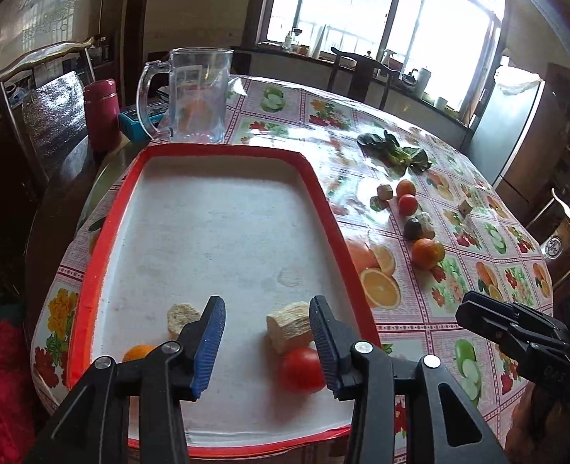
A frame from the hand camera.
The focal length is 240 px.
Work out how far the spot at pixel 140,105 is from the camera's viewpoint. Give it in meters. Roughly 0.218 m from the viewpoint.
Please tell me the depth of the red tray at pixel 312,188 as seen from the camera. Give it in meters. The depth is 0.274 m.
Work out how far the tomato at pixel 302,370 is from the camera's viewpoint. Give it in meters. It's 0.127 m away.
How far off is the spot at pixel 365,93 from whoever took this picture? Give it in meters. Maybe 1.299 m.
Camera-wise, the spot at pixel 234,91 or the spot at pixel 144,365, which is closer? The spot at pixel 144,365 is in front.
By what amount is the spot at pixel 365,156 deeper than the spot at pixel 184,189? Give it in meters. Approximately 0.170 m.
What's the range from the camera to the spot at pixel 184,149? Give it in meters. That's 0.268 m.
